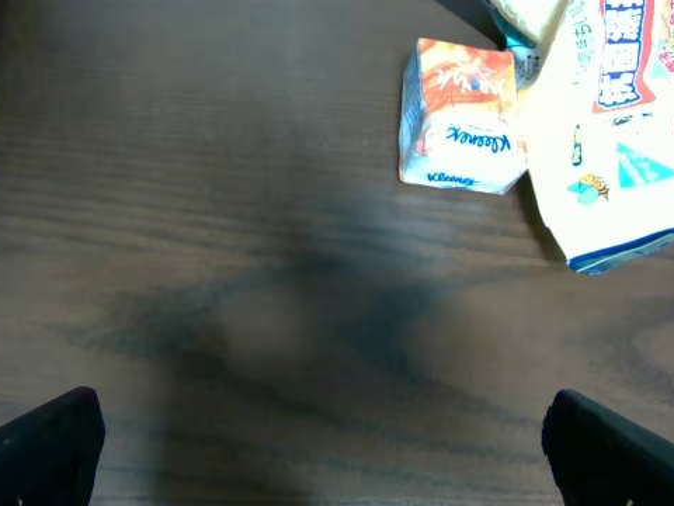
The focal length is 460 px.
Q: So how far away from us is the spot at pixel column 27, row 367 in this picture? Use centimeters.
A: approximately 17.5 cm
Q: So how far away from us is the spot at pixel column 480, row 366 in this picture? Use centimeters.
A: approximately 19.4 cm
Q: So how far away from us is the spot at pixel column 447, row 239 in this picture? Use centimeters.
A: approximately 21.5 cm
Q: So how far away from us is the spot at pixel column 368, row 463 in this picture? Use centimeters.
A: approximately 17.5 cm
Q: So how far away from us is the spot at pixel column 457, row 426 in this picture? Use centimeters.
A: approximately 18.3 cm
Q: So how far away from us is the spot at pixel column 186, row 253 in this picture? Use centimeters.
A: approximately 20.0 cm
